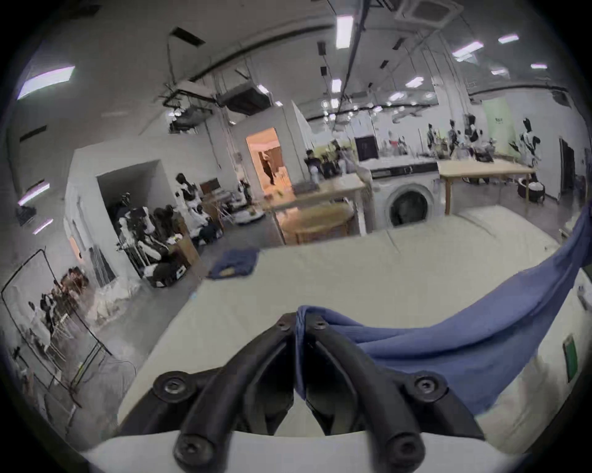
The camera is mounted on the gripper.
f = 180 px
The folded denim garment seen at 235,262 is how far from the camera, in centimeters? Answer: 99.0 cm
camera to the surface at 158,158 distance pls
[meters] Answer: 3.185 m
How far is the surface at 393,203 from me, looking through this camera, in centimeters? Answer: 115.3 cm
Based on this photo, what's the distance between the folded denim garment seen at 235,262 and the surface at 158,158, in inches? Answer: 170.7 in
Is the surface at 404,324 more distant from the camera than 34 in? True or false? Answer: false
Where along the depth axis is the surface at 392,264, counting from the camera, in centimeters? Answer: 69.0 cm
